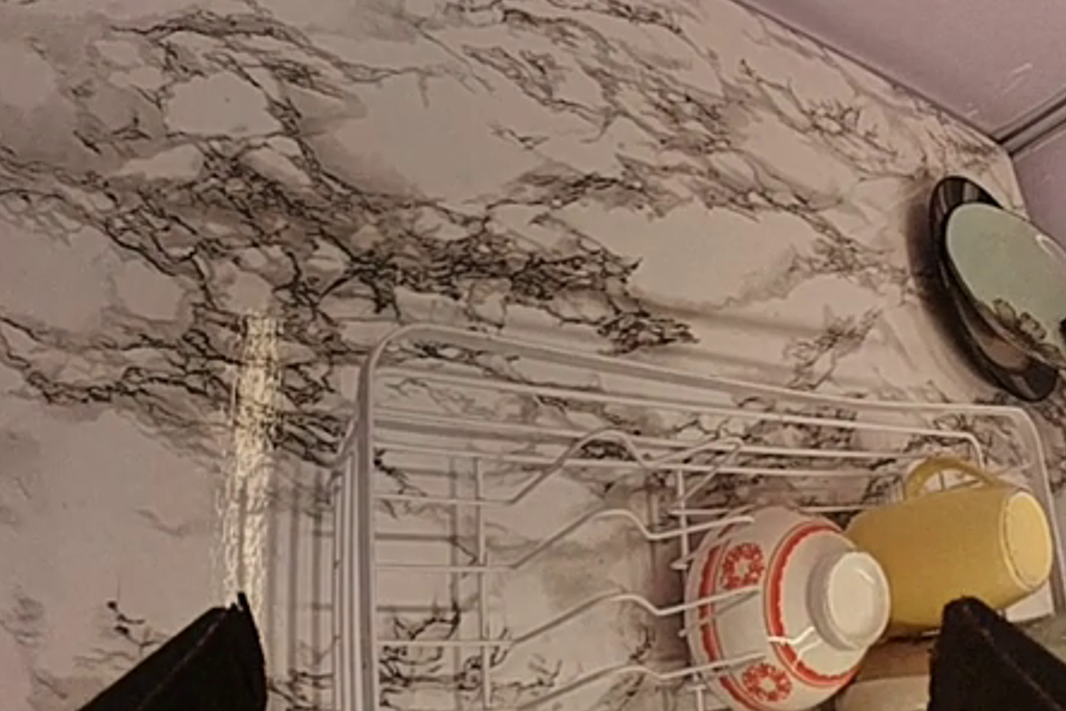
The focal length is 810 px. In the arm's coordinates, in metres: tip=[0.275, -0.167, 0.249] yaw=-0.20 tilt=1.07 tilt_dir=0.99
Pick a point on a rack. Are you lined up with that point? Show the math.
Rack: pixel (526, 488)
Where the gripper would land, going straight down: (251, 643)
Offset right in the image ≈ 0.119 m
Offset up in the image ≈ 0.081 m
Image right, in the arm's axes = (cos(yaw), sin(yaw)) = (cos(-0.20), sin(-0.20)) = (0.980, -0.199)
Image up, in the arm's axes = (-sin(yaw), cos(yaw)) = (0.199, 0.980)
Move = offset right * image right + offset up * image up = 0.119 * (0.980, -0.199) + 0.081 * (0.199, 0.980) = (0.133, 0.056) m
Goal = tip + move = (0.275, -0.167) + (0.133, 0.056) = (0.408, -0.111) m
Distance to move = sqrt(0.133^2 + 0.056^2) = 0.144 m
Lined up (within 0.02 m)? 0.144 >= 0.02, so no
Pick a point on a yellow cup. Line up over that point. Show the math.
Yellow cup: pixel (947, 546)
Where the gripper would land, going straight down: (251, 643)
Offset right in the image ≈ 0.309 m
Offset up in the image ≈ 0.044 m
Image right, in the arm's axes = (cos(yaw), sin(yaw)) = (cos(-0.20), sin(-0.20)) = (0.980, -0.199)
Image up, in the arm's axes = (-sin(yaw), cos(yaw)) = (0.199, 0.980)
Move = offset right * image right + offset up * image up = 0.309 * (0.980, -0.199) + 0.044 * (0.199, 0.980) = (0.312, -0.018) m
Goal = tip + move = (0.275, -0.167) + (0.312, -0.018) = (0.587, -0.185) m
Distance to move = sqrt(0.312^2 + (-0.018)^2) = 0.313 m
Lined up to begin with (within 0.02 m)? 0.313 >= 0.02, so no
